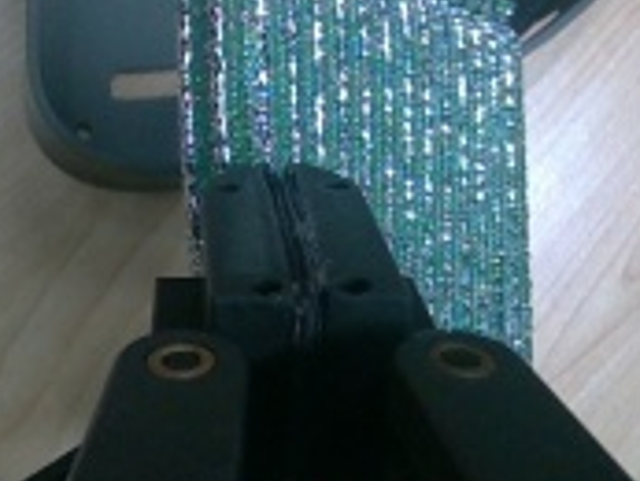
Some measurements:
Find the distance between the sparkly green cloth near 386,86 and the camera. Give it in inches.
6.1in
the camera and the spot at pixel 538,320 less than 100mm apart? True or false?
false
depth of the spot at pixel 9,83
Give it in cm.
21.1cm
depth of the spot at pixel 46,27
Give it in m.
0.212m
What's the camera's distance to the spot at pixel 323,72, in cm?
14.2cm
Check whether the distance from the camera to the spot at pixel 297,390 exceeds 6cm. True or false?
true
